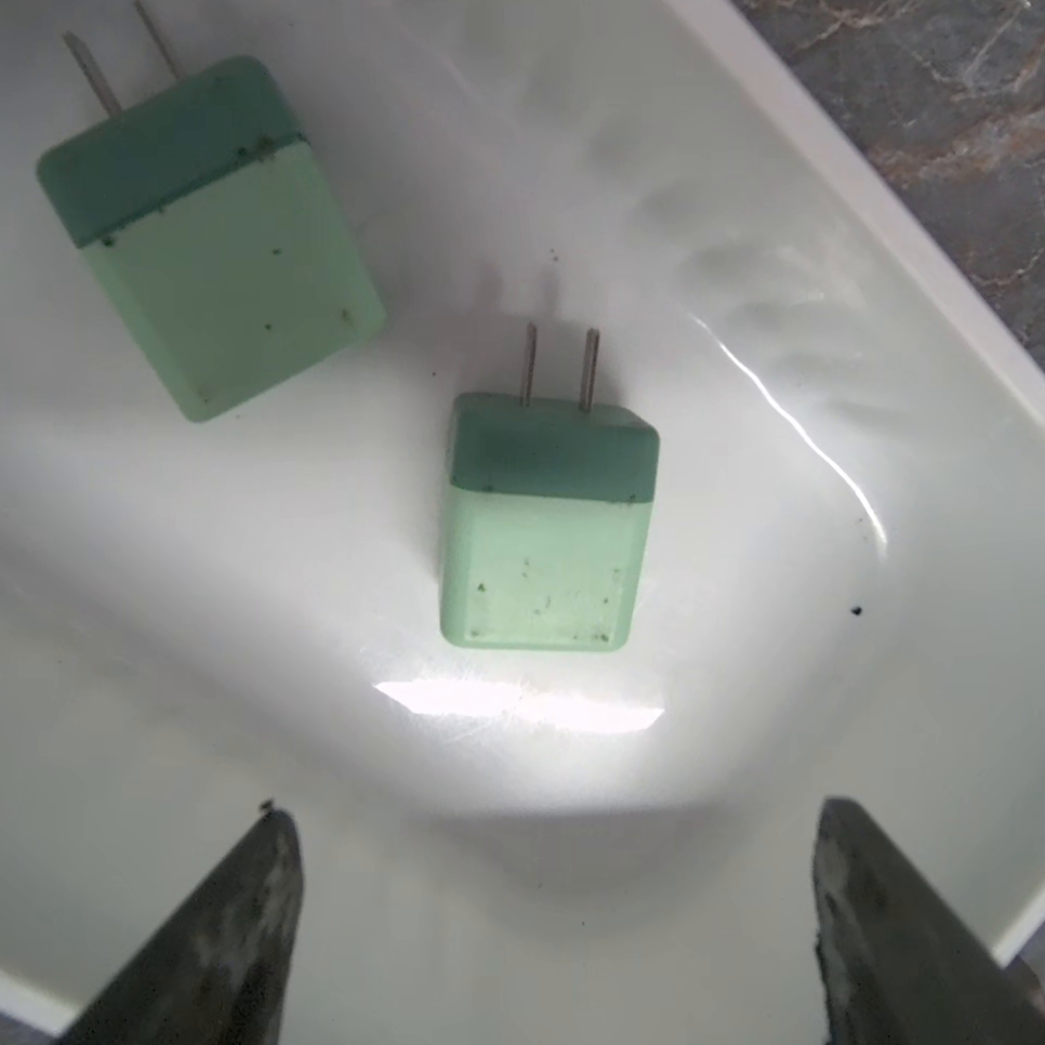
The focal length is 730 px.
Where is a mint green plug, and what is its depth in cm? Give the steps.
Position in the image: (187, 192)
Edges: (84, 257), (305, 142)
Size in pixels = sqrt((305 - 84)^2 + (257 - 142)^2) = 249 px
True size ≈ 4.0 cm
Depth = focal length * true size / size in pixels = 730 * 4.0 / 249 = 11.7 cm
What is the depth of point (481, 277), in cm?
15.6
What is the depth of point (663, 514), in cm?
17.5
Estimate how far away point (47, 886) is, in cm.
11.3
